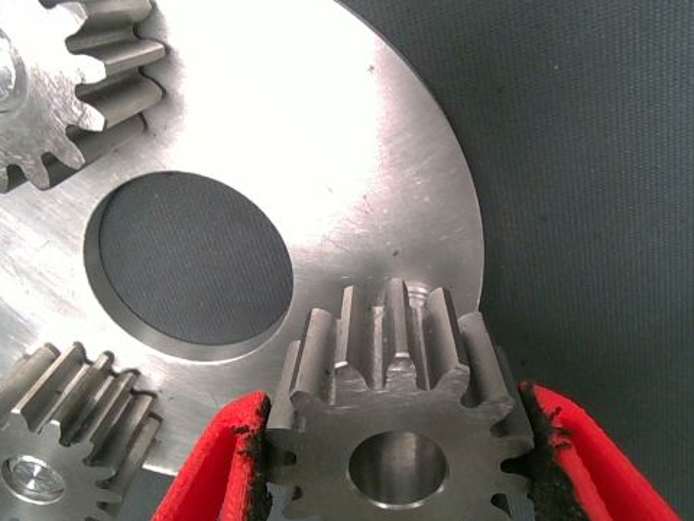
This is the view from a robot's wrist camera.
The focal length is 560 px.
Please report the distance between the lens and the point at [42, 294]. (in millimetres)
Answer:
122
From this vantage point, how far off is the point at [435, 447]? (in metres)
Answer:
0.088
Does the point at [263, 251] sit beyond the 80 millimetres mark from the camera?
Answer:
yes
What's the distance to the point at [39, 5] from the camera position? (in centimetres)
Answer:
7.3
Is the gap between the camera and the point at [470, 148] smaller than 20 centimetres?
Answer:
yes
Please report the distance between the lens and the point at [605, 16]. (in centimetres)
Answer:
9.5
